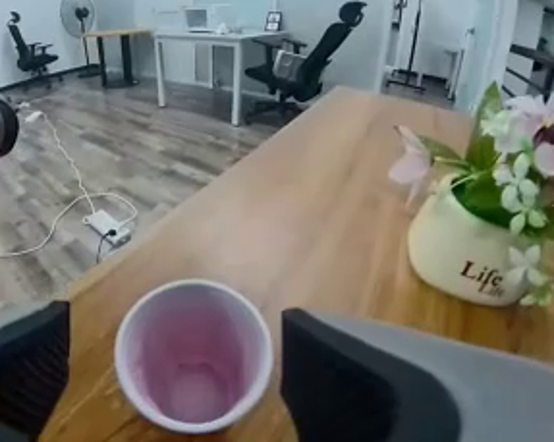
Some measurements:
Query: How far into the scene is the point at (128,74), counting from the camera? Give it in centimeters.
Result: Somewhere near 332.3 centimeters.
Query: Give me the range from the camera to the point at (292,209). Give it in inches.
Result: Its depth is about 14.0 inches.
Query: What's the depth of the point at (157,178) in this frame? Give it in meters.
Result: Approximately 1.723 meters.
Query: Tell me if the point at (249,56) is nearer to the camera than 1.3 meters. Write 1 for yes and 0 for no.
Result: 0
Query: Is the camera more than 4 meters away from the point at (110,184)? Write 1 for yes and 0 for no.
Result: 0
